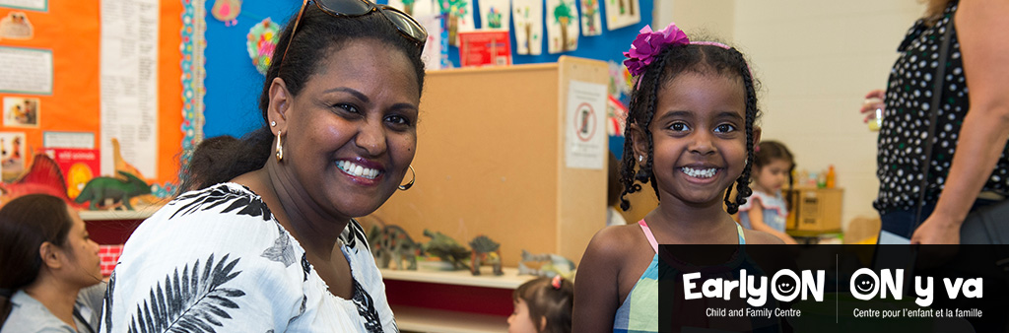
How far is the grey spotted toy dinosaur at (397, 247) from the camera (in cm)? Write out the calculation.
Opposite edges: (370, 245), (420, 245)
Actual size ≈ 23.0 cm
Apparent size = 420 − 370 = 50 px
Focal length ≈ 760 px
Distance = focal length × actual size ÷ apparent size = 760 × 23.0 ÷ 50 = 349.6 cm
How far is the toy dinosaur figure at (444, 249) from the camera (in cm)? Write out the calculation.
Opposite edges: (423, 233), (469, 259)
Actual size ≈ 24.0 cm
Apparent size = √((469 − 423)² + (259 − 233)²) = 53 px
Distance = focal length × actual size ÷ apparent size = 760 × 24.0 ÷ 53 = 344.2 cm
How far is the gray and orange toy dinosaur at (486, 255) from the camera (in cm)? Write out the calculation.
Opposite edges: (478, 235), (478, 275)
Actual size ≈ 17.6 cm
Apparent size = 275 − 235 = 40 px
Distance = focal length × actual size ÷ apparent size = 760 × 17.6 ÷ 40 = 334.4 cm
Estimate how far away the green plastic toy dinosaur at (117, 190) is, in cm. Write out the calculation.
Opposite edges: (79, 192), (152, 191)
Actual size ≈ 33.6 cm
Apparent size = √((152 − 79)² + (192 − 191)²) = 73 px
Distance = focal length × actual size ÷ apparent size = 760 × 33.6 ÷ 73 = 349.8 cm
